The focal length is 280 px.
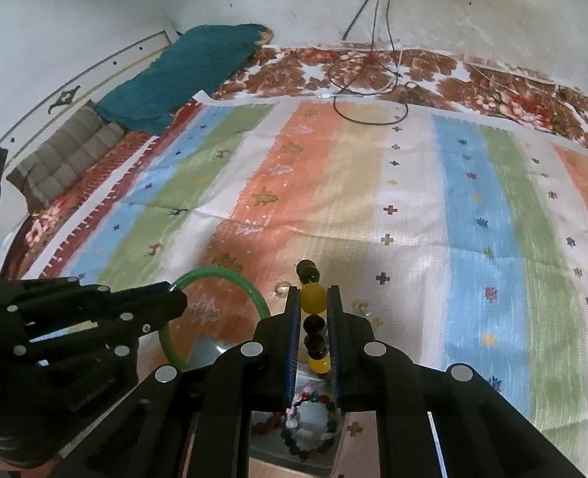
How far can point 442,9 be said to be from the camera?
56.1 centimetres

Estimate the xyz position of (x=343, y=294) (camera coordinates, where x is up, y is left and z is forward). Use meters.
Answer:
(-0.063, -0.056, 0.310)

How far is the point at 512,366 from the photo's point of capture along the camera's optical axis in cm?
20.9

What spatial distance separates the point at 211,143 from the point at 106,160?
0.341m

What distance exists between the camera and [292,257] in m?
0.354

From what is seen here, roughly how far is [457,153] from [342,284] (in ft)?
1.149

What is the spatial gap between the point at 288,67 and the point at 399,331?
32.69 inches

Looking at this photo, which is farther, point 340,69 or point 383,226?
point 340,69

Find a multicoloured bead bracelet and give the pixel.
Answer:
(312, 430)

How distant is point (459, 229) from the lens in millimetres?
334

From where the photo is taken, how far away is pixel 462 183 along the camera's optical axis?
391 mm

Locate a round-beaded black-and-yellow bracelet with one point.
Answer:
(314, 299)

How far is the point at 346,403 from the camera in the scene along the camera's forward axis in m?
0.065

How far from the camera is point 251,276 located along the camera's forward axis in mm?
340

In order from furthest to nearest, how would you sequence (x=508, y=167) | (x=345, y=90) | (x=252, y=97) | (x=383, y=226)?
(x=252, y=97) > (x=345, y=90) > (x=508, y=167) > (x=383, y=226)

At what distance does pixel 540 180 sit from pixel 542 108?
15.06 inches

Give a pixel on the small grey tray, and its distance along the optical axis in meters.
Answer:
(319, 464), 0.194 meters

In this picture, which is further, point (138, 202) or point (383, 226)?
point (138, 202)

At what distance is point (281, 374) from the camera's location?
0.232ft

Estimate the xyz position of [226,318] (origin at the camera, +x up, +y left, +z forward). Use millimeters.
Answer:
(-90, 78, 305)
